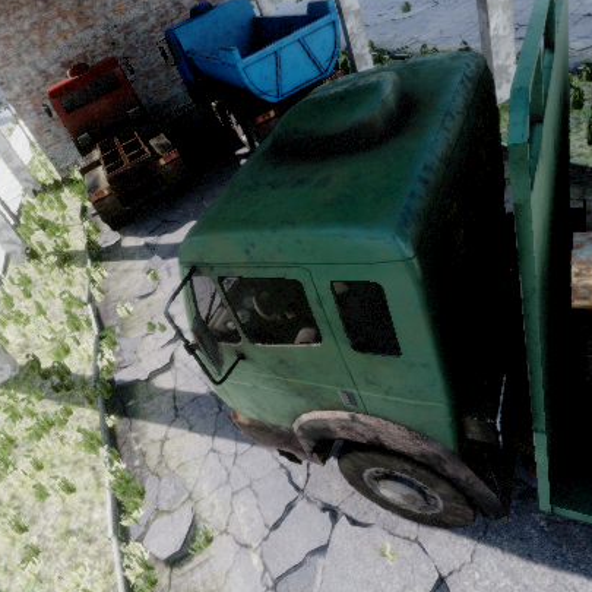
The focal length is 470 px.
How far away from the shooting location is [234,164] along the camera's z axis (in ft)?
46.3

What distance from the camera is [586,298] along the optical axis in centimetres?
212

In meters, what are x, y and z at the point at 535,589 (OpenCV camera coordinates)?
(1.98, 2.46, 4.40)

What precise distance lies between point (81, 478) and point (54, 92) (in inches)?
558

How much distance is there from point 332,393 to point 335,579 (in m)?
2.28

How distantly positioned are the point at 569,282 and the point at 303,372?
263 cm

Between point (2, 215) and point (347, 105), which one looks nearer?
point (347, 105)

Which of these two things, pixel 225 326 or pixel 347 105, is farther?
pixel 225 326

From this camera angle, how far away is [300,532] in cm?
531

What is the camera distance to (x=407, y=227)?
2.67 m

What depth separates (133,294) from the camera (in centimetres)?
1028

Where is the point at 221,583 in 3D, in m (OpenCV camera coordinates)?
(-0.84, 3.09, 5.18)

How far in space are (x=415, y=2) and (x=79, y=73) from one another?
49.8 ft

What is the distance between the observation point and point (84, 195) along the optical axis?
15.9m

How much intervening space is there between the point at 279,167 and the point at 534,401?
2264mm

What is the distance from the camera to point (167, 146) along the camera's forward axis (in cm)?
1298

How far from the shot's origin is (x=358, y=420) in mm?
3850

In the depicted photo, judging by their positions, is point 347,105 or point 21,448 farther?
point 21,448

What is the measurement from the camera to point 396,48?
17.2 meters

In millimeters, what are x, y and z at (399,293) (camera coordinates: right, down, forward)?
(576, -26, 2787)

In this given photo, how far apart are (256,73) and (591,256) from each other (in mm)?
10805

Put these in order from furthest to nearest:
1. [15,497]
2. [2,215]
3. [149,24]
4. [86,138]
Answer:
[149,24] > [86,138] > [2,215] > [15,497]

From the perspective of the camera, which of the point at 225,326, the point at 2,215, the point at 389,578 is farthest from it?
the point at 2,215
